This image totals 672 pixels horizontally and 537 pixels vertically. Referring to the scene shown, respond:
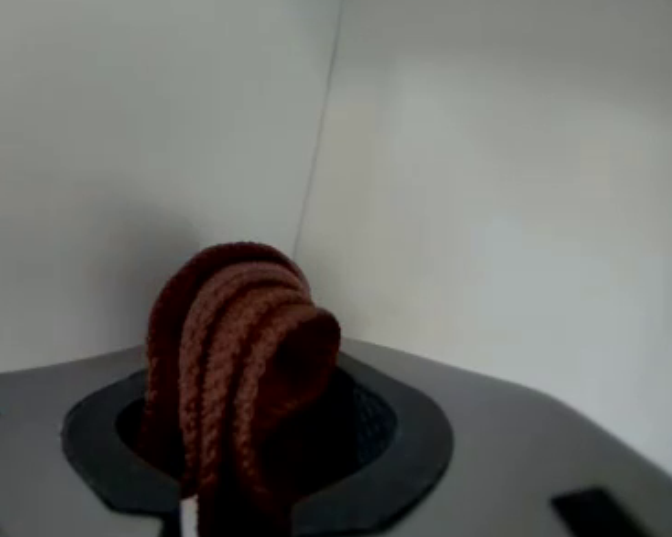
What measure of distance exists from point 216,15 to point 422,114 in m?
0.13

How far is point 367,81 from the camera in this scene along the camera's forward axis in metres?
0.17

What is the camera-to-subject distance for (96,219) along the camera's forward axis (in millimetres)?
77

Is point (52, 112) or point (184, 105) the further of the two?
point (184, 105)

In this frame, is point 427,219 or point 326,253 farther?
point 326,253

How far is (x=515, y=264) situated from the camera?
0.15 metres

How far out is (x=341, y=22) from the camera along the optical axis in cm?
16.2

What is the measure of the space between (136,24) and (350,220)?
0.532 ft

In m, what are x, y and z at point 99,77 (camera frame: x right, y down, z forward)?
(-0.079, -0.063, 0.057)

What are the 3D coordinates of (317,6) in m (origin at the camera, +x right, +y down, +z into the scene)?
(-0.002, -0.178, 0.139)

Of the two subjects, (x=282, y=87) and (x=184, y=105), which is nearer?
(x=184, y=105)

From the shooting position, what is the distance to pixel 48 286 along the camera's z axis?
2.69 inches

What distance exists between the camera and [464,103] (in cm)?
14.7

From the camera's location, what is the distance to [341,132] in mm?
179

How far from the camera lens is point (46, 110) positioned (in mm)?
47

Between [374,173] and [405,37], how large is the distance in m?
0.10

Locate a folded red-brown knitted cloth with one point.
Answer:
(237, 360)
